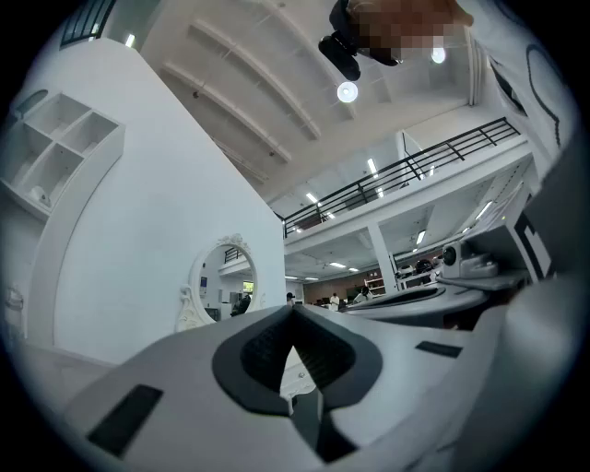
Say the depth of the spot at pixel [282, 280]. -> 53.9 in.
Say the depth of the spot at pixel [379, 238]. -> 100.8 in.
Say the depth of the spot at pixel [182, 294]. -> 25.8 in.
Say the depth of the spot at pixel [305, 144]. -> 182.3 in.
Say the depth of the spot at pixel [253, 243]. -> 49.1 in.
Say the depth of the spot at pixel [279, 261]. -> 57.1 in.
